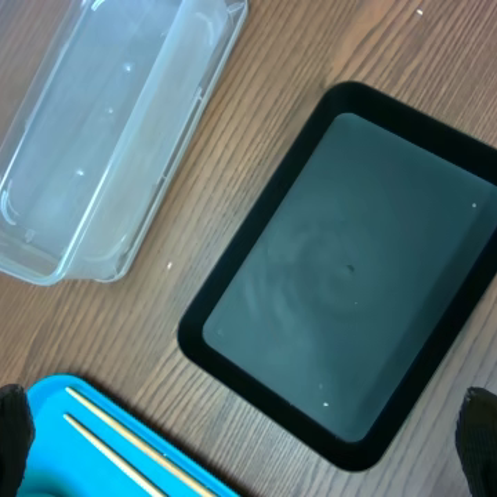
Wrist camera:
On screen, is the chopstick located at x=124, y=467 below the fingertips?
Yes.
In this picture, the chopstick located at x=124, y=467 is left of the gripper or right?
Left.
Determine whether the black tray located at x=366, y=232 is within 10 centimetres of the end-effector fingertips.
No.
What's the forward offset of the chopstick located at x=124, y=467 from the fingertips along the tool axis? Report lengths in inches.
8.2 inches.
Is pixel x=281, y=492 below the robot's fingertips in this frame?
Yes.
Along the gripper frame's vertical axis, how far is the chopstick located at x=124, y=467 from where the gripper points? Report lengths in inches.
Down 10.8 inches.
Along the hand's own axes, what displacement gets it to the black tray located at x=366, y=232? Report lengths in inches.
Right 4.2 inches, down 3.1 inches, forward 11.3 inches.
